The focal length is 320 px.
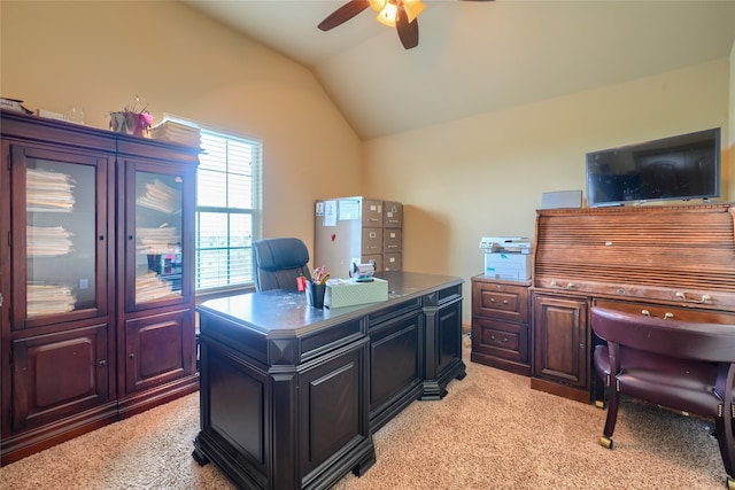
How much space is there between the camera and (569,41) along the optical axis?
9.35ft

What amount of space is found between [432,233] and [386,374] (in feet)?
8.40

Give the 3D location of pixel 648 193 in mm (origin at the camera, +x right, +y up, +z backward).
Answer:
(2140, 394, -2422)

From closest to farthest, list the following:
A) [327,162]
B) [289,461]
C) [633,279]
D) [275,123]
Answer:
[289,461] < [633,279] < [275,123] < [327,162]

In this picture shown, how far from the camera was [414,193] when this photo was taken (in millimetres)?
4438

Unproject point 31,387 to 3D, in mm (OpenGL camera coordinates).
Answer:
(-1918, -813, -1814)

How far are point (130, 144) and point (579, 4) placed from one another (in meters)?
3.59

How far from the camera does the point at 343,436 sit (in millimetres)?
1607

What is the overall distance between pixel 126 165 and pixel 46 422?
163 cm

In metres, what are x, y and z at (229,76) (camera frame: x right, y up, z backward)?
(-1.43, 1.74, -3.28)

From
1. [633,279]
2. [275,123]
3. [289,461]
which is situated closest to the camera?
[289,461]

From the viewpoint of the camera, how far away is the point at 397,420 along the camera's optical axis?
213 cm

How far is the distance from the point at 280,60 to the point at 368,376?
3675 millimetres

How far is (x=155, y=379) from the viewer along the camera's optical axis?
2.31 m

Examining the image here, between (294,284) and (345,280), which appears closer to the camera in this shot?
(345,280)

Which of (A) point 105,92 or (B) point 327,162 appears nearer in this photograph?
(A) point 105,92

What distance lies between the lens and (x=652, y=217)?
2268 mm

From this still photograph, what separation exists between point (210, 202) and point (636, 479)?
12.4ft

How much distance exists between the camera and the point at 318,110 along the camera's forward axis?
4.27m

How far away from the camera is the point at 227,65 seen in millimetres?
3262

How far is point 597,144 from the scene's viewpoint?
311 centimetres

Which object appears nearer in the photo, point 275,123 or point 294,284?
point 294,284

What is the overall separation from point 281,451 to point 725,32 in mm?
4115
